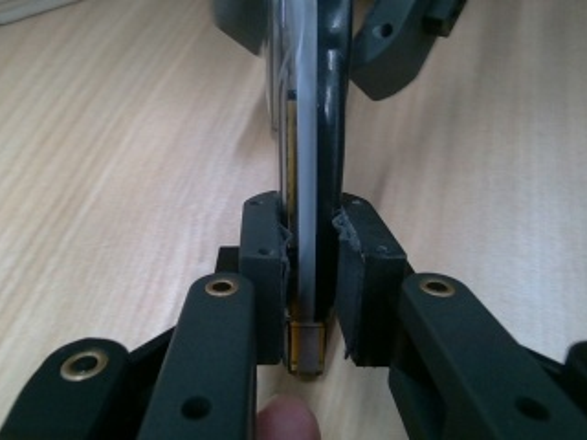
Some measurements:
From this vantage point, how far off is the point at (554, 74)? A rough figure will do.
The camera is 15 cm from the point at (554, 74).
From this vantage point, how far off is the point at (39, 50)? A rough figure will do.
The camera is 15 cm from the point at (39, 50).
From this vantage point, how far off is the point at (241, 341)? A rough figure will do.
The camera is 6 cm from the point at (241, 341).
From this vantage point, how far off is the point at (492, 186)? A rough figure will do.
The camera is 13 cm from the point at (492, 186).
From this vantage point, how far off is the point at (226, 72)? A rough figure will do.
The camera is 15 cm from the point at (226, 72).
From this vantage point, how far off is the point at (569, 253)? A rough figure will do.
The camera is 12 cm from the point at (569, 253).
